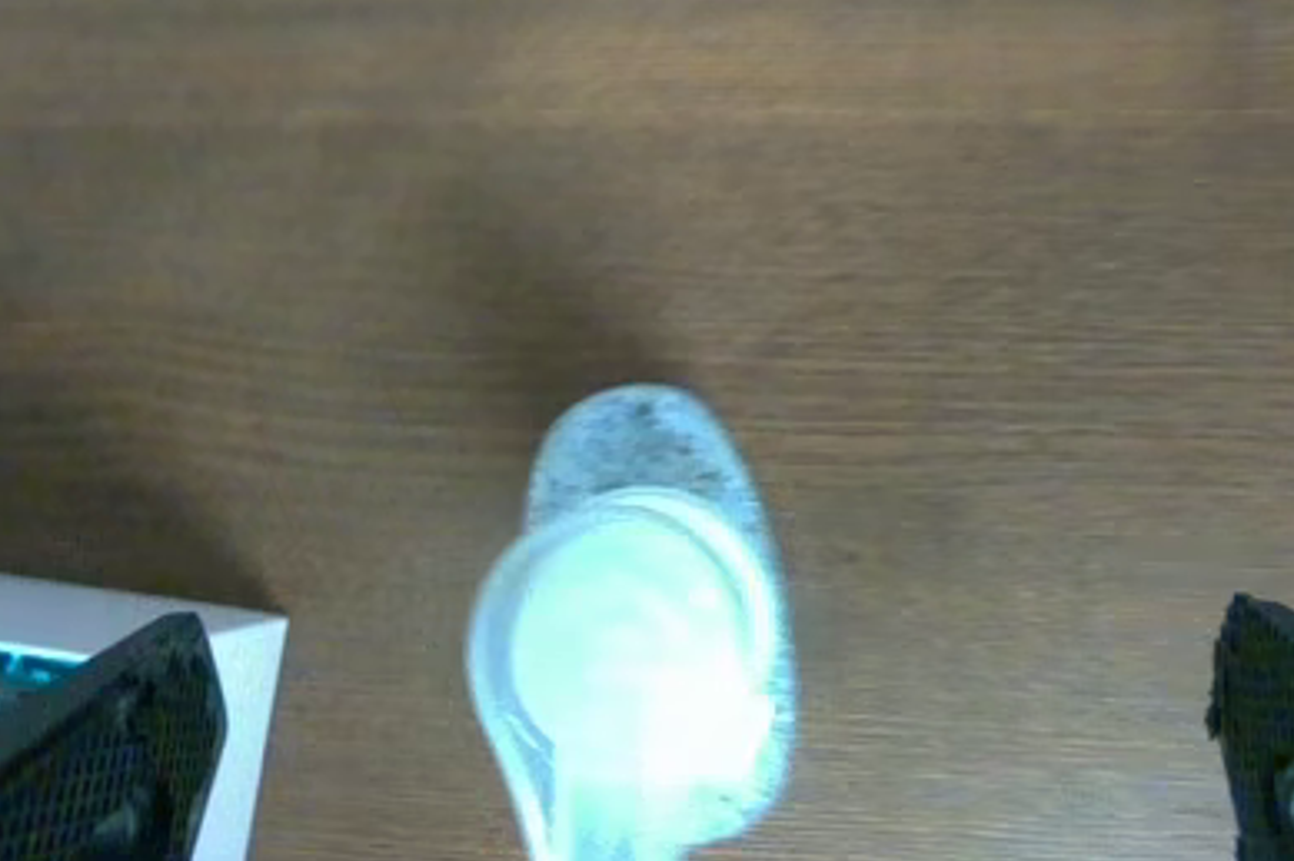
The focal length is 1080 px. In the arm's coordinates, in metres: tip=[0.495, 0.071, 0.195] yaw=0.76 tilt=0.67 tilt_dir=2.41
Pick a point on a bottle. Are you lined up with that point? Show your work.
Bottle: pixel (633, 633)
Spot straight below the gripper: (695, 640)
Gap right in the picture ~ -0.007 m
Gap up in the picture ~ 0.001 m
Picture right, in the arm's axes = (cos(yaw), sin(yaw)) = (cos(0.76), sin(0.76)) = (0.725, 0.689)
Picture up, in the arm's axes = (-sin(yaw), cos(yaw)) = (-0.689, 0.725)
Move = gap right * picture right + gap up * picture up = -0.007 * (0.725, 0.689) + 0.001 * (-0.689, 0.725) = (-0.006, -0.004) m
Goal = tip + move = (0.495, 0.071) + (-0.006, -0.004) = (0.489, 0.067) m
Length of the move = sqrt((-0.006)**2 + (-0.004)**2) = 0.007 m
Lined up (within 0.02 m)? 0.007 < 0.02, so yes
